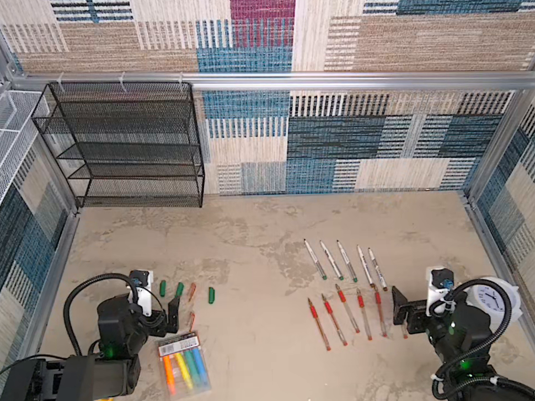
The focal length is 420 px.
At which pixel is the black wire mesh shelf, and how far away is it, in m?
(144, 134), 1.103 m
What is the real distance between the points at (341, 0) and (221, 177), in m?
0.549
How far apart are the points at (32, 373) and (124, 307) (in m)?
0.255
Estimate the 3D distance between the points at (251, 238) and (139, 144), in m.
0.389
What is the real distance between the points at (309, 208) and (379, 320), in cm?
38.7
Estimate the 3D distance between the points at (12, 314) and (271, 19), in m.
0.867
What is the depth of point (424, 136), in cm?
111.8
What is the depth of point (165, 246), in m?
1.122
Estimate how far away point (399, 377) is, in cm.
89.3
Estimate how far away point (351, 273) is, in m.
1.049
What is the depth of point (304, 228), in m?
1.159
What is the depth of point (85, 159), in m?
1.118
